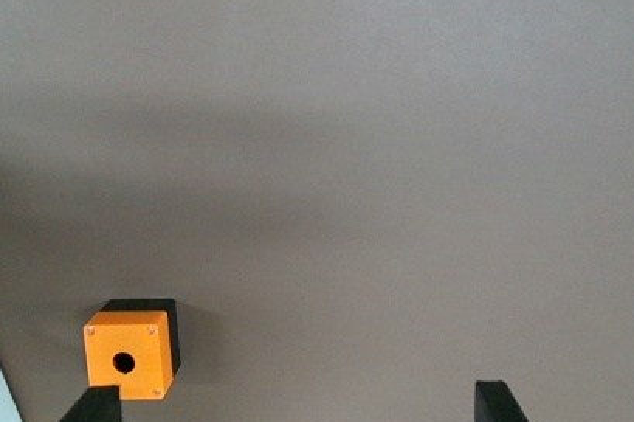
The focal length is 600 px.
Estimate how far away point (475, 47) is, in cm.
57.1
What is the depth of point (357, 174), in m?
0.596
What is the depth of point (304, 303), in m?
0.623
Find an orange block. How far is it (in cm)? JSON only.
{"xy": [126, 342], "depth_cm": 56.3}
